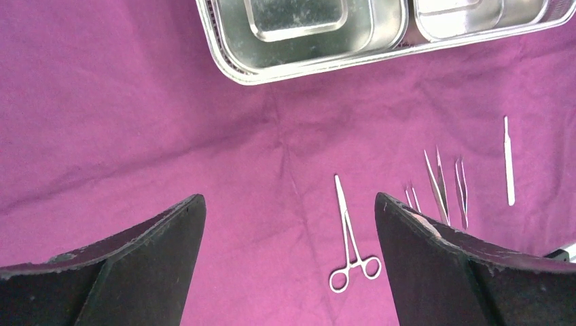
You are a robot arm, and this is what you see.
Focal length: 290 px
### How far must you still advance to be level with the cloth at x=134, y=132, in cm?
10.1 cm more.

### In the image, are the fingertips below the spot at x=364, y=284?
No.

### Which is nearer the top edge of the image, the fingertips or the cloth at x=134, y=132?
The cloth at x=134, y=132 is nearer the top of the image than the fingertips.

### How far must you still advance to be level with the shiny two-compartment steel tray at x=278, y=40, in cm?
17.3 cm more.

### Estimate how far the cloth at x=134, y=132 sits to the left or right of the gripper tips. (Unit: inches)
For the cloth at x=134, y=132: 5.2 in left.

